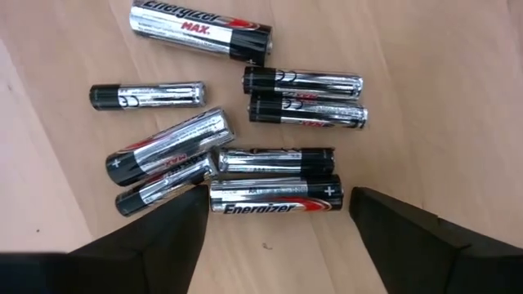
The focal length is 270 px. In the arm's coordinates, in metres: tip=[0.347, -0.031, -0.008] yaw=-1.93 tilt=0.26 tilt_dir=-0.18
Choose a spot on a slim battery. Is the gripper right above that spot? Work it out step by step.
Slim battery: at (309, 193)
Where the gripper would land: (288, 195)
Gap right in the picture ≈ 0.007 m
Gap up in the picture ≈ 0.004 m
Picture right, in the arm's axes = (cos(yaw), sin(yaw)) = (cos(-1.93), sin(-1.93)) = (-0.352, -0.936)
Picture up, in the arm's axes = (-sin(yaw), cos(yaw)) = (0.936, -0.352)
Move = gap right × picture right + gap up × picture up = 0.007 × (-0.352, -0.936) + 0.004 × (0.936, -0.352) = (0.001, -0.008) m
Goal = tip + move = (0.347, -0.031) + (0.001, -0.008) = (0.348, -0.039) m
Length of the move = √(0.001² + (-0.008)²) = 0.008 m
Lined up (within 0.02 m)? 0.008 < 0.02, so yes
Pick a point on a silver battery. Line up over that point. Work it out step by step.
Silver battery: at (173, 183)
Where the gripper would land: (288, 195)
Gap right in the picture ≈ -0.044 m
Gap up in the picture ≈ 0.007 m
Picture right, in the arm's axes = (cos(yaw), sin(yaw)) = (cos(-1.93), sin(-1.93)) = (-0.352, -0.936)
Picture up, in the arm's axes = (-sin(yaw), cos(yaw)) = (0.936, -0.352)
Move = gap right × picture right + gap up × picture up = -0.044 × (-0.352, -0.936) + 0.007 × (0.936, -0.352) = (0.022, 0.039) m
Goal = tip + move = (0.347, -0.031) + (0.022, 0.039) = (0.369, 0.008) m
Length of the move = √(0.022² + 0.039²) = 0.045 m
Lined up to begin with (within 0.02 m)? 0.045 ≥ 0.02, so no
